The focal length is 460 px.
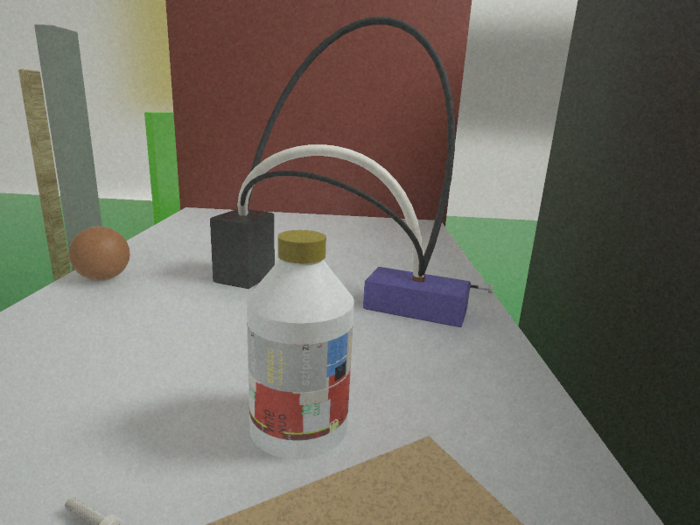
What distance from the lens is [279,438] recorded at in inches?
11.48

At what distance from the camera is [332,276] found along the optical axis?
0.944ft

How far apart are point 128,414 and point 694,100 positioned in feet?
2.239

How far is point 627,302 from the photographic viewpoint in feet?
2.156

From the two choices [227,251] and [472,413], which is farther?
[227,251]

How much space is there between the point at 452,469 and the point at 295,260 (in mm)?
140

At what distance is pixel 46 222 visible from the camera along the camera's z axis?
6.310 ft

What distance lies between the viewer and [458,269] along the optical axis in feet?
2.205

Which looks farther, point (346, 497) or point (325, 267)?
point (325, 267)

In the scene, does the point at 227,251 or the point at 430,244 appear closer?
the point at 430,244

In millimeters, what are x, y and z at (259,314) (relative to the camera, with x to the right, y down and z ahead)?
(-54, 31, 272)

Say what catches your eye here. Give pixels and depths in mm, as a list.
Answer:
- bolt (90, 514): 240 mm
- bottle (299, 352): 270 mm
- ball (99, 253): 532 mm

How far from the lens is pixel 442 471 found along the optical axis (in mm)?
206

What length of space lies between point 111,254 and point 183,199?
45.6 cm

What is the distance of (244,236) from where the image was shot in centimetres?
54.1

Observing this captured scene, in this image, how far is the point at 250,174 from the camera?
527 mm

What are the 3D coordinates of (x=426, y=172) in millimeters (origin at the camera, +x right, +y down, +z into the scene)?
(158, -185, 946)

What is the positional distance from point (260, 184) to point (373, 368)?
2.125ft
